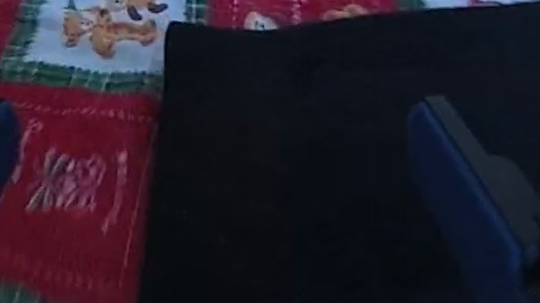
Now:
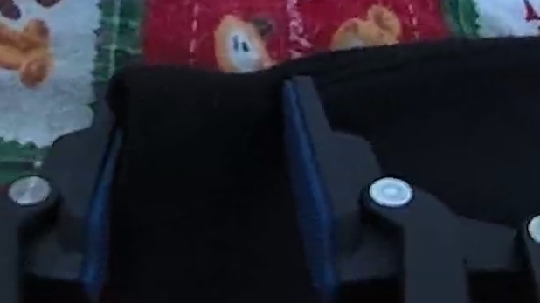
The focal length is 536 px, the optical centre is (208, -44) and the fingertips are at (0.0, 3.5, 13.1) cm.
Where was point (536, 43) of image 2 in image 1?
[463, 15]
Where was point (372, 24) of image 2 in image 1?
[345, 12]
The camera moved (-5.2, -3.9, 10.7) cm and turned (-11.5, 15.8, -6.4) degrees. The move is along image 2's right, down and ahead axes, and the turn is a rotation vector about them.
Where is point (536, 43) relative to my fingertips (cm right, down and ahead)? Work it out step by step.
Match in image 1: (463, 15)
Lens distortion: too large to triangulate
Depth ≈ 14.5 cm
Right of the camera ≈ 10.3 cm
Down from the camera ≈ 2.8 cm
Offset = (right, down, depth) - fingertips = (10.3, 2.8, 14.5) - (0.0, 3.5, 13.1) = (10.3, -0.7, 1.4) cm
Between the fingers? no
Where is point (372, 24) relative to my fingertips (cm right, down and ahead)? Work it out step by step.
Match in image 1: (345, 12)
Lens distortion: small
With the camera's turn undone = (345, 12) rotated by (11.5, -15.8, 6.4) degrees = (193, -90)
Shift in x = 193 - 372 = -179 px
Pixels from centre = 193 - 208 = -15 px
Depth = (focal length * move right - pixels from centre * move ahead) / shift = (536 * (-5.2) - (-15) * 10.7) / (-179) = (-2787.2 - (-160.5)) / (-179) = -2626.7 / (-179) = 14.7 cm
Right of the camera ≈ 4.7 cm
Down from the camera ≈ 1.9 cm
Offset = (right, down, depth) - fingertips = (4.7, 1.9, 14.7) - (0.0, 3.5, 13.1) = (4.7, -1.6, 1.6) cm
Between the fingers? no
